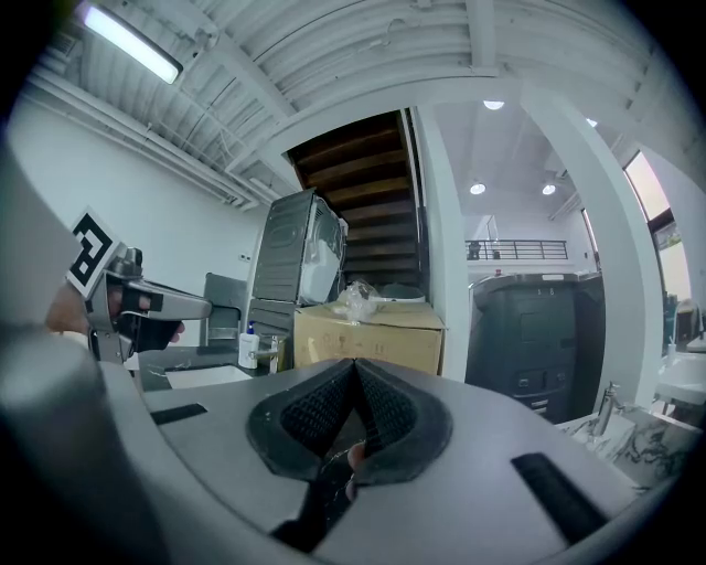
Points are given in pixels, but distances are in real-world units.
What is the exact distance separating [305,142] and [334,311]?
192.7 cm

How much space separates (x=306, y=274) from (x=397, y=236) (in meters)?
1.355

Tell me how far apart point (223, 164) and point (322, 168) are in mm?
1551

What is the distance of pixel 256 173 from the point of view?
188.5 cm

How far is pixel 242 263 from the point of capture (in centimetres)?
247.9

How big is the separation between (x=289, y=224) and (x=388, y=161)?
3.712 feet

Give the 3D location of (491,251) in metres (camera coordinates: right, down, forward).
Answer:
(4.414, -0.935, 4.437)

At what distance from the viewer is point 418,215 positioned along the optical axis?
1.713 m

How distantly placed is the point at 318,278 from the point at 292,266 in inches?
7.33

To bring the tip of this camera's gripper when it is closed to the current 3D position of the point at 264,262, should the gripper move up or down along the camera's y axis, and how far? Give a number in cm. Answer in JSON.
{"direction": "up", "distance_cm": 19.1}

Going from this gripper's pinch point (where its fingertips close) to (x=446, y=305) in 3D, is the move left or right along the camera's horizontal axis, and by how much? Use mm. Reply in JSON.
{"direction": "right", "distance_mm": 377}

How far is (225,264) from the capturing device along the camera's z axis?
2.216m

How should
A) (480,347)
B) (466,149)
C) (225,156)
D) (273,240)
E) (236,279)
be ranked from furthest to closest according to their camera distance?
(466,149)
(236,279)
(225,156)
(273,240)
(480,347)

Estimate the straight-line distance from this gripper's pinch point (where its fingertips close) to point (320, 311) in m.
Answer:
0.602

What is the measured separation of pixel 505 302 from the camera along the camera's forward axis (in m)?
0.600

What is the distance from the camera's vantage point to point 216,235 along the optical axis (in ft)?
6.790

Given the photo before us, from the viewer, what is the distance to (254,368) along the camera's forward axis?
0.604 m

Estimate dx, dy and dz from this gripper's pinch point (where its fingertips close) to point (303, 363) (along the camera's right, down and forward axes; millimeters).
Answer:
(-186, 269, 483)

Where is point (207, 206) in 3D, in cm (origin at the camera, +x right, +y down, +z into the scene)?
(-218.0, -109.4, 189.8)

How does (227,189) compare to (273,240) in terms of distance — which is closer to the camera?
(273,240)

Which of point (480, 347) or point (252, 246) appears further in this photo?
point (252, 246)

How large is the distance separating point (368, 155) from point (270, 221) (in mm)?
1191

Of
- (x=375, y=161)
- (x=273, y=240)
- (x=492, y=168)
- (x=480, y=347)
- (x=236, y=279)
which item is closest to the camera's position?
(x=480, y=347)

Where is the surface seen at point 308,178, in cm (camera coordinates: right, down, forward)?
(-55.6, -124.1, 180.9)

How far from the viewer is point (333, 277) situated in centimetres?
129.3

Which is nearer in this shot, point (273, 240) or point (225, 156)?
point (273, 240)

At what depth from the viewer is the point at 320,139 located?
147.1 cm
